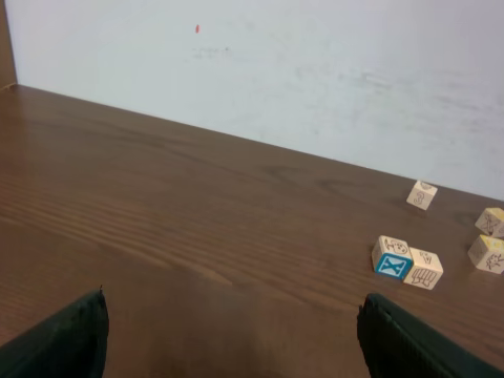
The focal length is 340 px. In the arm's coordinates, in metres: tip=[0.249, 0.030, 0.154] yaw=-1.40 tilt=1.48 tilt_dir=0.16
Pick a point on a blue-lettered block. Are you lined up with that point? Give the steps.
Blue-lettered block: at (392, 256)
Going straight down, the gripper lands: below the picture
Error right in the picture: about 0.193 m
Error up in the picture: about 0.204 m
Picture right, in the arm's axes = (cos(yaw), sin(yaw)) = (cos(-1.40), sin(-1.40)) = (0.170, -0.985)
Picture up, in the arm's axes = (-sin(yaw), cos(yaw)) = (0.985, 0.170)
Move = error right * picture right + error up * picture up = 0.193 * (0.170, -0.985) + 0.204 * (0.985, 0.170) = (0.234, -0.155) m
Target = tip + move = (0.249, 0.030) + (0.234, -0.155) = (0.483, -0.125) m
Length of the move = sqrt(0.234^2 + (-0.155)^2) = 0.281 m
Lined up (within 0.02 m)? 0.281 >= 0.02, so no
